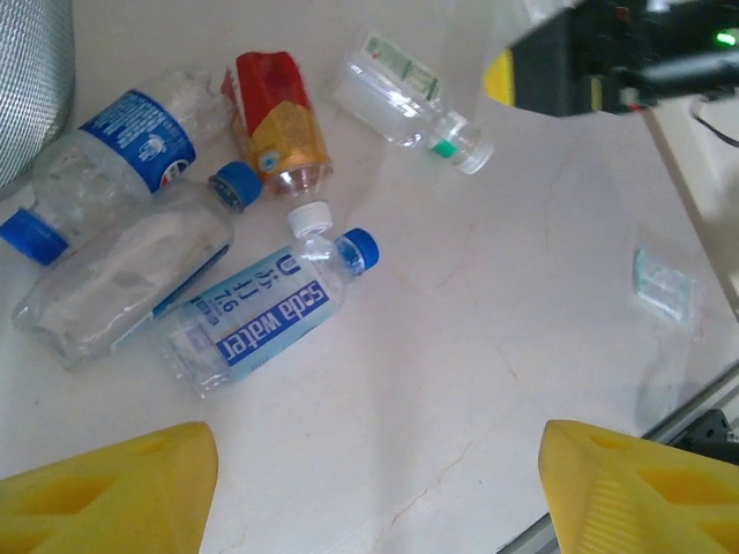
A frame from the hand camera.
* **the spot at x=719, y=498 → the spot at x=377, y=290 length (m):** 0.318
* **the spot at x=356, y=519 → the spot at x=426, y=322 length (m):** 0.162
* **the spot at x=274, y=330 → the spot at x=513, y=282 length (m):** 0.271
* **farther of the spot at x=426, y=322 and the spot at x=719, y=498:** spot at x=426, y=322
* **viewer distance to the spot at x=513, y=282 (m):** 0.453
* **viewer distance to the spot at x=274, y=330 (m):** 0.271
